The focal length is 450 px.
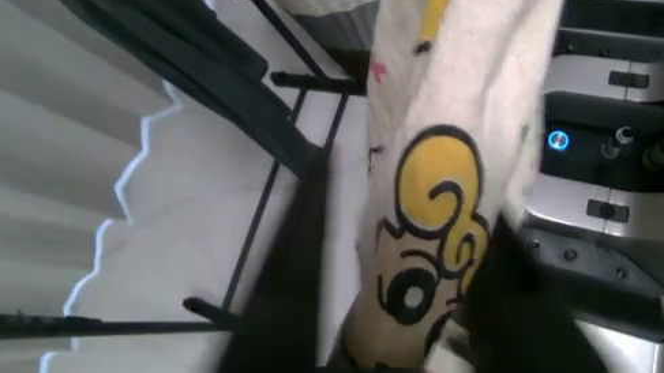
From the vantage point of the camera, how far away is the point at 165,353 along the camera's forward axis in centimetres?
128.5

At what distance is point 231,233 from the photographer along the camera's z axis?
4.329 ft

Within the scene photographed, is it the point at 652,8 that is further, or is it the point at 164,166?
the point at 164,166

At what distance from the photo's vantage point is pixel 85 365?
1382 millimetres

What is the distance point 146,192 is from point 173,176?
0.116m

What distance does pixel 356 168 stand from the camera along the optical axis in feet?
3.989

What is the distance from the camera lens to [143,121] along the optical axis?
1558 millimetres

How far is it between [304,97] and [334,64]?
0.476ft

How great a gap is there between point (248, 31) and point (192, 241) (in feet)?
2.427

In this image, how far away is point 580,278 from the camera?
31.7cm

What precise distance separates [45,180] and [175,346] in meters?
0.610

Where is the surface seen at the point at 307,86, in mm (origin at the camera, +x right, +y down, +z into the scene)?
(-73, -308, 1353)

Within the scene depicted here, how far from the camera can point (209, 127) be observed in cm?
147.3

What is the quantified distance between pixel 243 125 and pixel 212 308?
664 mm

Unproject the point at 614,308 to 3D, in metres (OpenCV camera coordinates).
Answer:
(0.193, 0.083, 0.298)

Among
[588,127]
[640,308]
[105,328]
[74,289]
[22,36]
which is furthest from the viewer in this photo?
[74,289]

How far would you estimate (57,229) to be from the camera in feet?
4.520

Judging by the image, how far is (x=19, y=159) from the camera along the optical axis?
1.236 m

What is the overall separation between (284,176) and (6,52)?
77.9 centimetres

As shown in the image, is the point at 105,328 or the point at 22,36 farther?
the point at 22,36

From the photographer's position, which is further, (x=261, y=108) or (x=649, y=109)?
(x=261, y=108)

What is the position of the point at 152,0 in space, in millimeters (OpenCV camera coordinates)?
(-269, -279, 657)

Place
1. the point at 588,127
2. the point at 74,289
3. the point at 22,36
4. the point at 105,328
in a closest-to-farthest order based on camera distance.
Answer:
the point at 588,127, the point at 105,328, the point at 22,36, the point at 74,289
